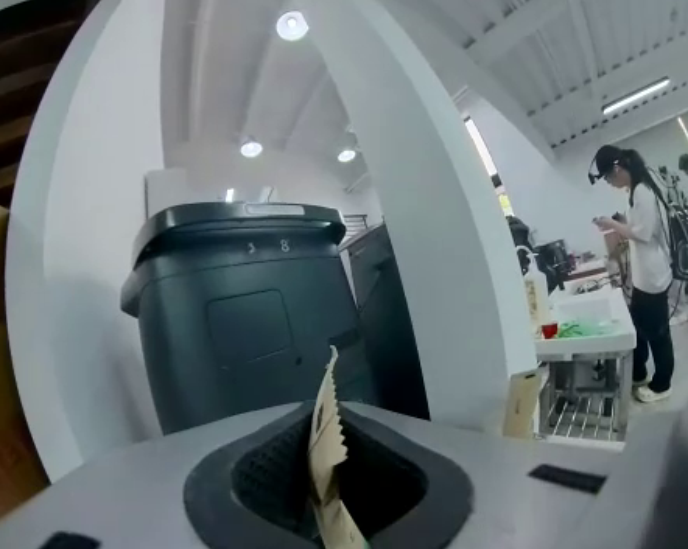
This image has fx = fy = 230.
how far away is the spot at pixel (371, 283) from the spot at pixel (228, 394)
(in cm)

66.8 cm

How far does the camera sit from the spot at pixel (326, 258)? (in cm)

59.3 cm

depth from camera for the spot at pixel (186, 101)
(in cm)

333.5 cm

